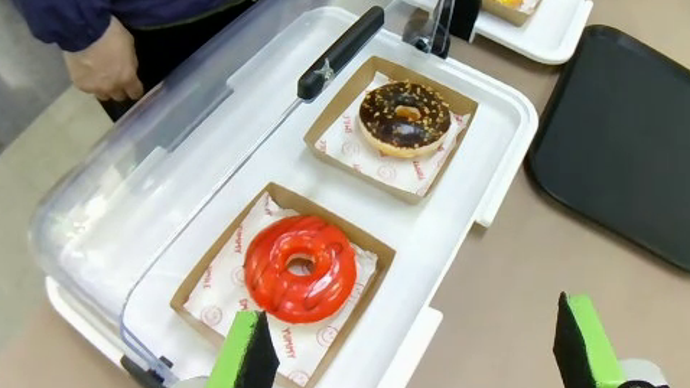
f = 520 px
With the gripper opened to 0.04 m, will the chocolate donut located at (404, 117) fit between the fingers? no
Quick check: the red donut located at (295, 297) wider than 0.04 m? yes
How far is the red donut located at (295, 297) from the black tray located at (631, 149)? They're about 0.429 m apart.
